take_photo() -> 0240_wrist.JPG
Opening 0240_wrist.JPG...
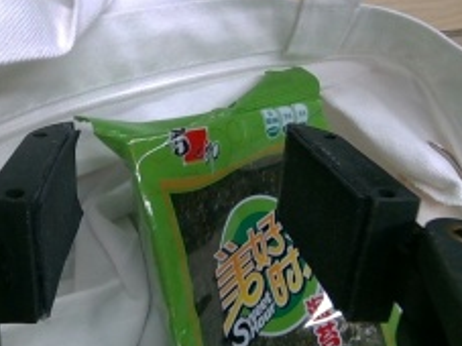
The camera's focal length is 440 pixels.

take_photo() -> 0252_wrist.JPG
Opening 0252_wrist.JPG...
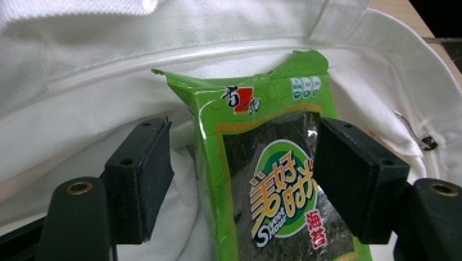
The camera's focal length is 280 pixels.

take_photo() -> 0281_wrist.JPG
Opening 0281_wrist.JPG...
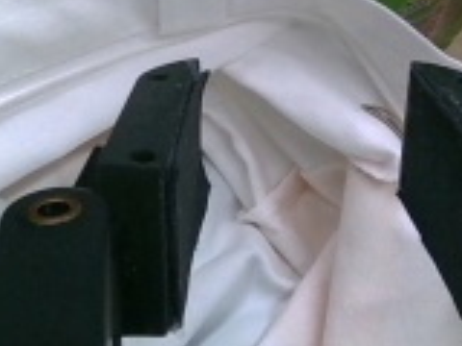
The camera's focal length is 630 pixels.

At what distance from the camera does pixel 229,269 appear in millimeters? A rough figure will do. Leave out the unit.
230
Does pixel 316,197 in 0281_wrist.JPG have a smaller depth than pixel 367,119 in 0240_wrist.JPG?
no
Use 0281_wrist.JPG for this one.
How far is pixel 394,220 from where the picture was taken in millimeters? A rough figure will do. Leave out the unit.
214
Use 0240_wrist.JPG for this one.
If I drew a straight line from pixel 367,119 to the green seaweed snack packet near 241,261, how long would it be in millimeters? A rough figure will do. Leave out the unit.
99
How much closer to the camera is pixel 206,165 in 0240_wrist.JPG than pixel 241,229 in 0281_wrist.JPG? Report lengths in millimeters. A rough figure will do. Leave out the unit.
91
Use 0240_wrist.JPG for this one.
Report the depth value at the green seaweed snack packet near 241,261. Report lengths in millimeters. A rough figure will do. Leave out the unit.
160
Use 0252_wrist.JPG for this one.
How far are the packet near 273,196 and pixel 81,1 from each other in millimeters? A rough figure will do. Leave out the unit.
112
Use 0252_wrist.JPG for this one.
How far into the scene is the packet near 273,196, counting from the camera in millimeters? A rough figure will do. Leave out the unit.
139
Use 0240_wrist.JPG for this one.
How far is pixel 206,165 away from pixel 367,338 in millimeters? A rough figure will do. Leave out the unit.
90
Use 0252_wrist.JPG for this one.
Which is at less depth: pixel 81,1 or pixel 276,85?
pixel 81,1
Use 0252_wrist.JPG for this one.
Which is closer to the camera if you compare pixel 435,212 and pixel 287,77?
pixel 435,212
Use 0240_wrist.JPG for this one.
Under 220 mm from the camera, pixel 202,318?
yes
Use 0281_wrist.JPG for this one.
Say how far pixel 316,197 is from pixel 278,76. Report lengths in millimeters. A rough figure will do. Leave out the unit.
54
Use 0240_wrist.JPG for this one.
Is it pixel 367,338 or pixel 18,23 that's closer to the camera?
pixel 18,23
